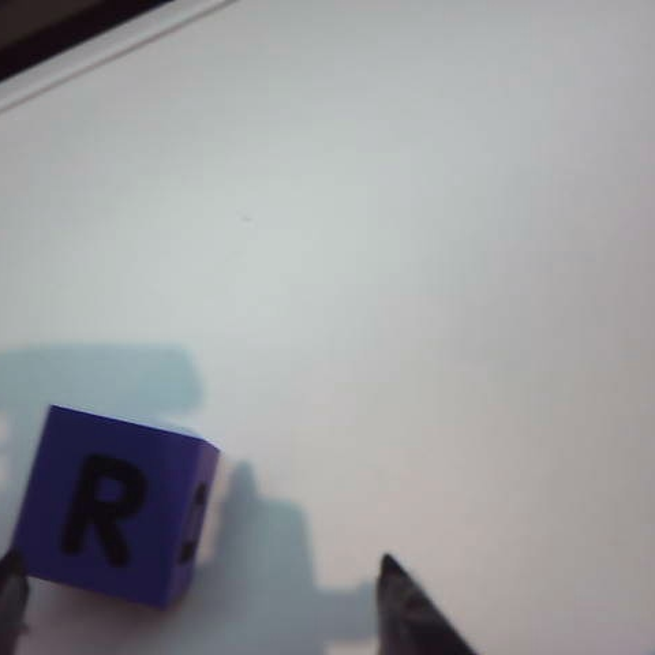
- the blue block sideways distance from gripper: 3 cm left
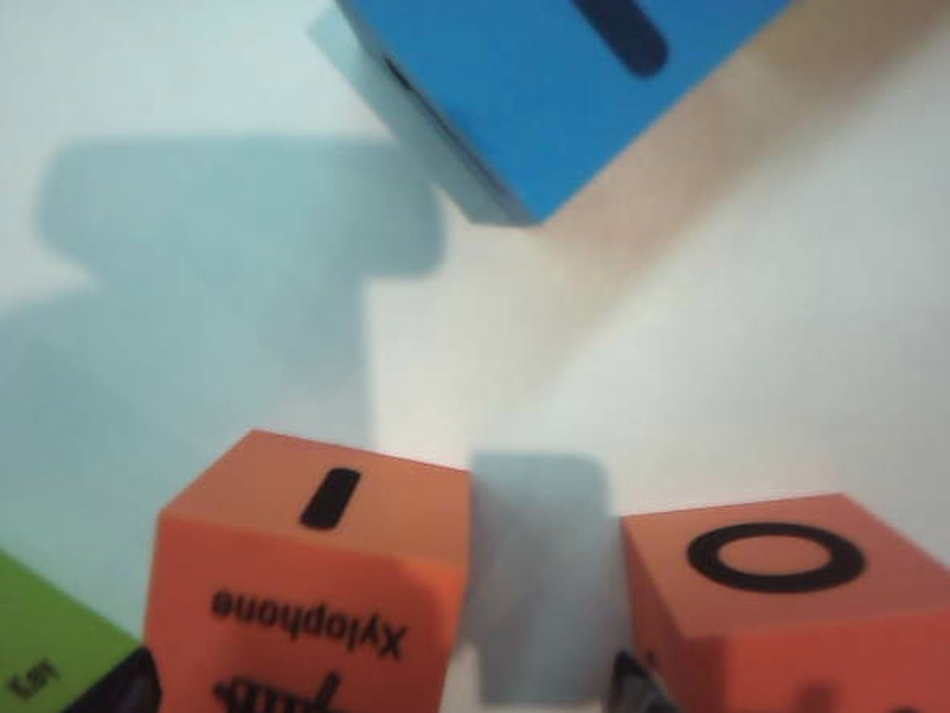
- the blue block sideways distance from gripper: 2 cm right
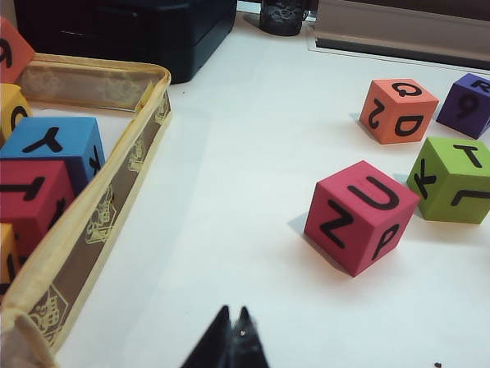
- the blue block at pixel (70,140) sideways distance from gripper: 13 cm left
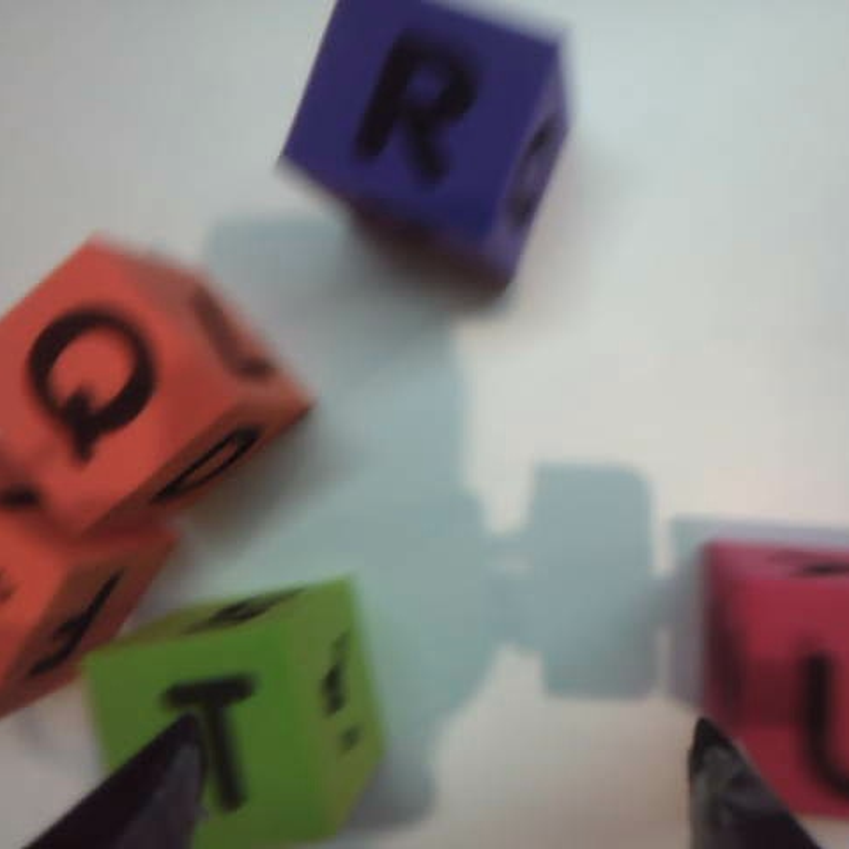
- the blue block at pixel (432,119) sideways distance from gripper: 1 cm left
